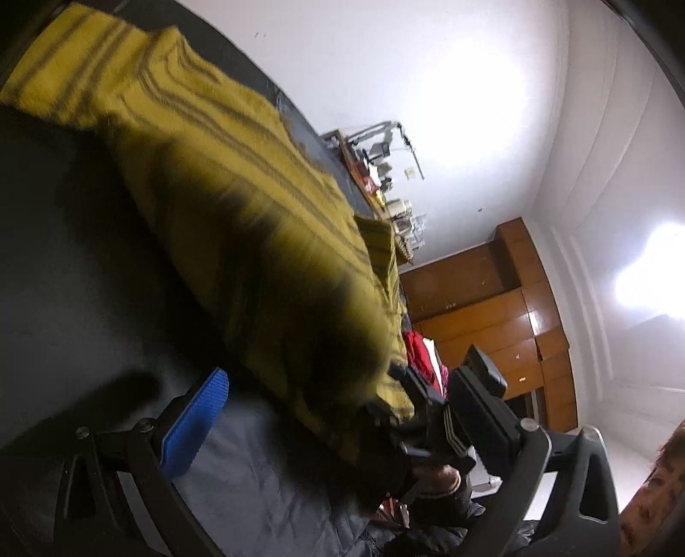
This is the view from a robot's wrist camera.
Operator: Tell me if the wooden wardrobe @ 492,309 is beyond 2 meters from the camera. Format: JSON
Robot: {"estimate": true}
Operator: What depth would a depth sensor at the camera report for the spot at 547,283? [metres] Format: JSON
Robot: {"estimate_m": 3.30}
Operator: Compared with the spot at 530,212, is the grey sheet @ 257,471 closer to the camera? Format: JSON
Robot: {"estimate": true}
Operator: Farther one, the spot at 403,165 or the spot at 548,226? Format: JSON
Robot: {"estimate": "spot at 548,226"}
